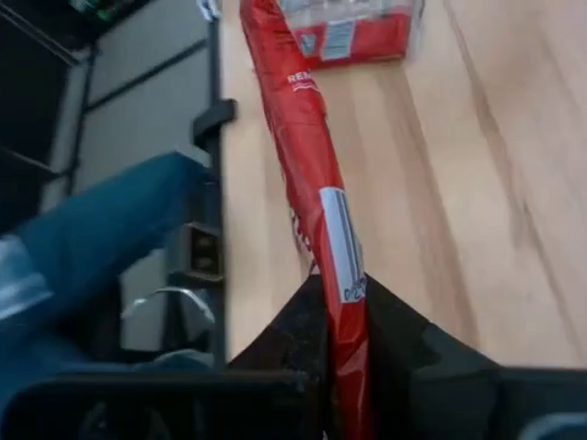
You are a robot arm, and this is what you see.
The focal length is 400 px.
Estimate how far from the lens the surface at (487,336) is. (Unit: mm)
227 mm
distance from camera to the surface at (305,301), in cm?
9 cm
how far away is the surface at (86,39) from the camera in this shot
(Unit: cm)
61 cm
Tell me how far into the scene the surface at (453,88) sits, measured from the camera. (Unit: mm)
288 mm
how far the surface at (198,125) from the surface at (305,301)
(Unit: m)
0.36 m
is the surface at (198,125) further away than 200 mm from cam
Yes
